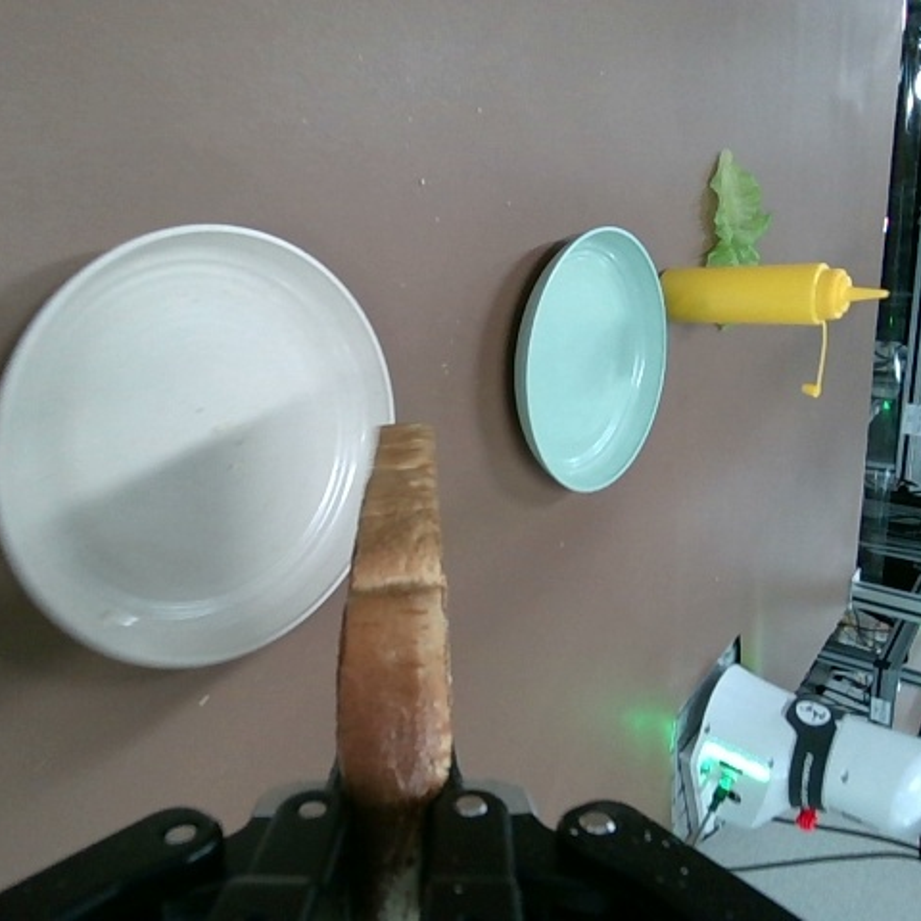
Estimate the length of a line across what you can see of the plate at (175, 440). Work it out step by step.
True span ≈ 20.2 cm
Edge pixels: (116, 659), (249, 230)
Apparent span = √((249 − 116)² + (659 − 230)²) = 449 px
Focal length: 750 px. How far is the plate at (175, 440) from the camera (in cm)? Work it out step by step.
Distance from the camera = focal length × true span ÷ apparent span = 750 × 20.2 ÷ 449 = 33.7 cm
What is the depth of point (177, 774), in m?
0.381
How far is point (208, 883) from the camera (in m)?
0.106
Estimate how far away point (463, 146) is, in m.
0.470
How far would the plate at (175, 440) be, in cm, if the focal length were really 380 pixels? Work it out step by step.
Distance from the camera = focal length × true span ÷ apparent span = 380 × 20.2 ÷ 449 = 17.1 cm
